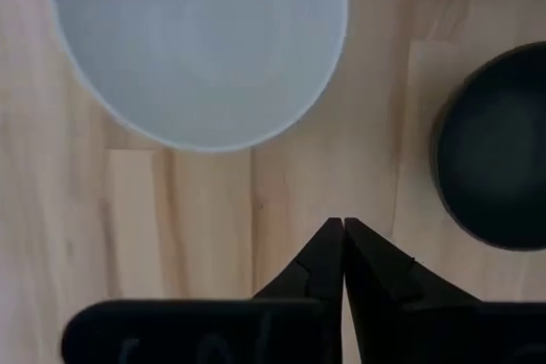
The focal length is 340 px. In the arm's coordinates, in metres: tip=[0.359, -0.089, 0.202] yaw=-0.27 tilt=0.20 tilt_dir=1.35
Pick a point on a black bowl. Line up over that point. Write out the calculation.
Black bowl: at (539, 144)
Where the gripper would land: (329, 166)
Offset right in the picture: about 0.186 m
Offset up in the picture: about 0.021 m
Picture right, in the arm's axes = (cos(yaw), sin(yaw)) = (cos(-0.27), sin(-0.27)) = (0.964, -0.267)
Picture up, in the arm's axes = (-sin(yaw), cos(yaw)) = (0.267, 0.964)
Move = offset right * picture right + offset up * picture up = 0.186 * (0.964, -0.267) + 0.021 * (0.267, 0.964) = (0.185, -0.029) m
New position = tip + move = (0.359, -0.089) + (0.185, -0.029) = (0.544, -0.118) m
Length of the move = sqrt(0.185^2 + (-0.029)^2) = 0.187 m
Already lined up (within 0.02 m)? 0.187 >= 0.02, so no
